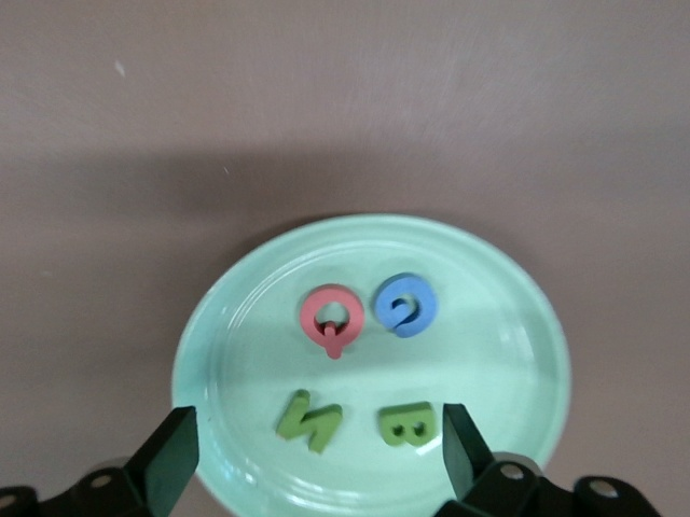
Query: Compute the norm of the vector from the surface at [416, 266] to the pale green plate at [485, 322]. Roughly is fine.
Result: 0.05 metres.
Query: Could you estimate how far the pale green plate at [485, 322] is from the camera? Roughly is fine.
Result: 0.22 metres.
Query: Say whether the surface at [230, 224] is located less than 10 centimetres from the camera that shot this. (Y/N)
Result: N.
